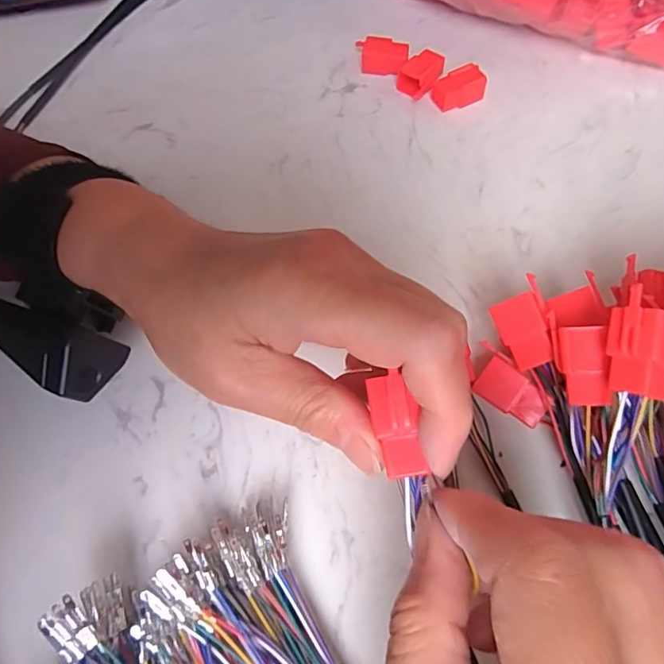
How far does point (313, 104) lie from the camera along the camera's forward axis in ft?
1.056

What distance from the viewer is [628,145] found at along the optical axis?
0.288 meters

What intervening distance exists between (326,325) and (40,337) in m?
0.143

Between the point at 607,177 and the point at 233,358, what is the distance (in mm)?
246

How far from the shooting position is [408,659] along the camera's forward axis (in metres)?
0.125

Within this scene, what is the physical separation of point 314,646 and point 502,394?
12.2 centimetres

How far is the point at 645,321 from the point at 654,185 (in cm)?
15.1

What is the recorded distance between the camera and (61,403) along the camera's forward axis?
0.244 meters

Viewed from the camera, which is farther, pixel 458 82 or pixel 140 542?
pixel 458 82

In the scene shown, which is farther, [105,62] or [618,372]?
[105,62]

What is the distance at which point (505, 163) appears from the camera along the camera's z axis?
0.953 feet

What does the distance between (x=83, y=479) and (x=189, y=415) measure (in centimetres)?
5.3

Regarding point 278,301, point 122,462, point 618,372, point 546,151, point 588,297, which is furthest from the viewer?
point 546,151

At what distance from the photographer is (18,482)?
227mm

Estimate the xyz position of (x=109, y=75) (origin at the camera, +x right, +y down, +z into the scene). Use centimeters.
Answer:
(-16.4, -18.9, 34.7)

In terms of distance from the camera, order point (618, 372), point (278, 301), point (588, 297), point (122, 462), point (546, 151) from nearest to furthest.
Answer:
1. point (278, 301)
2. point (618, 372)
3. point (588, 297)
4. point (122, 462)
5. point (546, 151)

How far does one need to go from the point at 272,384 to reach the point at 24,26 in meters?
0.415

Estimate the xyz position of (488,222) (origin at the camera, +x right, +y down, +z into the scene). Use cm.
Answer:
(8.8, -6.2, 27.2)

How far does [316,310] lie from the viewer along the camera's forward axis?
0.138m

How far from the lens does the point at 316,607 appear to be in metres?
0.202

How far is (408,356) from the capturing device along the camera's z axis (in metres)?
0.132

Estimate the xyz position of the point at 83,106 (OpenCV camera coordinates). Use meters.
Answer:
(-0.175, -0.159, 0.333)

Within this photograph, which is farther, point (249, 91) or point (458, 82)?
point (249, 91)
